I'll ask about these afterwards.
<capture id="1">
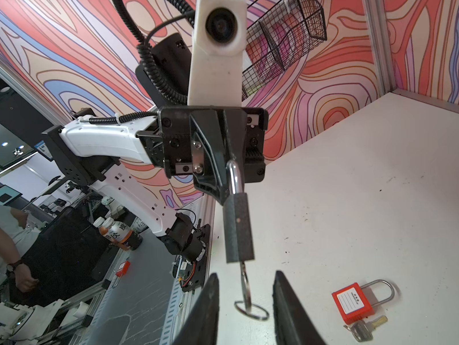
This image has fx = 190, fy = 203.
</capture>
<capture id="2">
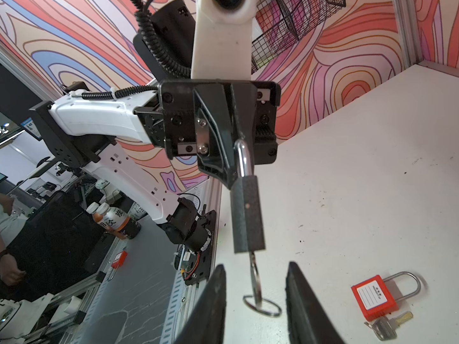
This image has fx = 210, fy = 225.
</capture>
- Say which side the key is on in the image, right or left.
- Right.
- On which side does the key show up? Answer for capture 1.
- Right.
